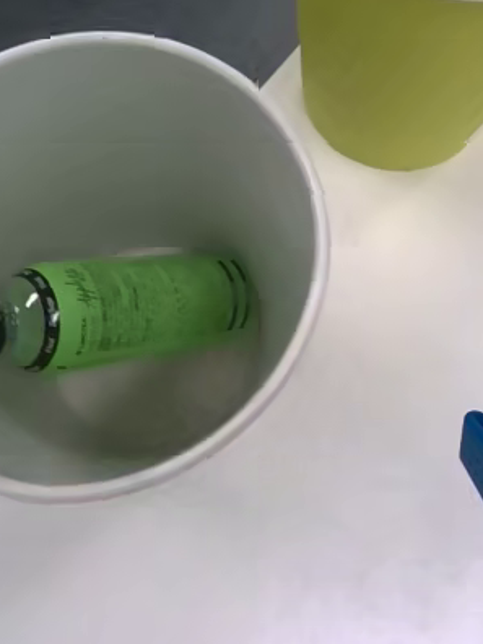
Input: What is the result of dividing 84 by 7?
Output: Dividing 84 by 7 gives 12.
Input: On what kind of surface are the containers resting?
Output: The containers are resting on a smooth, white surface.
Input: Which lies at the greater depth: the surface at x=132, y=298 or the gray bin seen at x=282, y=166?
Output: The surface at x=132, y=298
Input: The surface at x=103, y=391 and the bottle seen at x=113, y=314: distance? Report lengths in mm.
Output: ~120 millimetres
Input: Looking from the camera, how much further away is the surface at x=342, y=119 than the surface at x=44, y=303? Report lengths in mm.
Output: ~128 millimetres
Input: What's the spatial distance between the surface at x=44, y=303 and the gray bin seen at x=282, y=166? Report lengths in mm.
Output: ~147 millimetres
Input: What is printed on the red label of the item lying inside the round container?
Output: The label on that item is green rather than red, and it bears dark printed text that is too blurred to read reliably.
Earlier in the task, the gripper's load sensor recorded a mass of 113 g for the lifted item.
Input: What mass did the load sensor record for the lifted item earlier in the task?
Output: The load sensor recorded a mass of 113 g.
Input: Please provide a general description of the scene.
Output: A round, whitish-gray container stands on a pale surface with a green-labelled bottle lying on its side within it. Part of a yellow-green container is visible at the upper right, and a piece of a blue object appears at the right edge.
